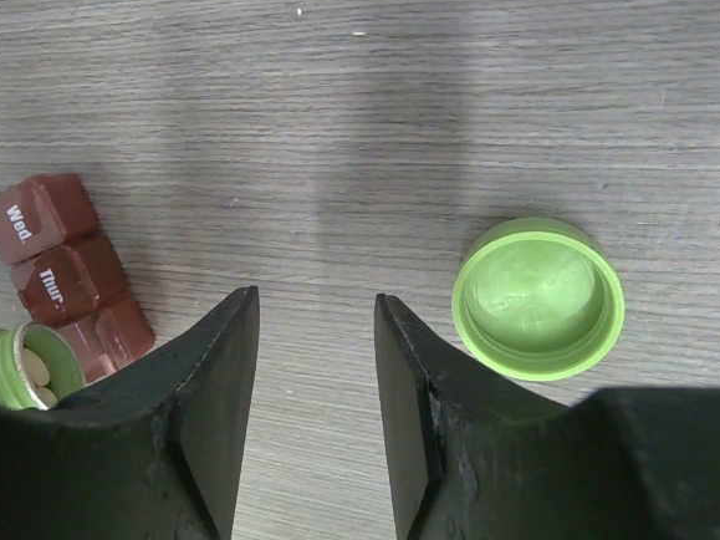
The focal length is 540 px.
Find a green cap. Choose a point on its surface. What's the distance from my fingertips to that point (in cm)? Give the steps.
Where the fingertips would meet: pixel (311, 304), depth: about 14.9 cm
Green cap: pixel (537, 296), depth: about 17.4 cm
Ahead = object depth - fingertip depth = 17.4 - 14.9 = 2.5 cm
Right of the fingertips: about 7.3 cm
Down from the fingertips: about 0.0 cm
Total distance = sqrt(ahead^2 + right^2 + down^2) = sqrt(2.5^2 + 7.3^2 + 0.0^2) = 7.7 cm
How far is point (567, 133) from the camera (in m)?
0.161
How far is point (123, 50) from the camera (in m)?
0.201
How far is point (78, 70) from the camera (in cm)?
21.0
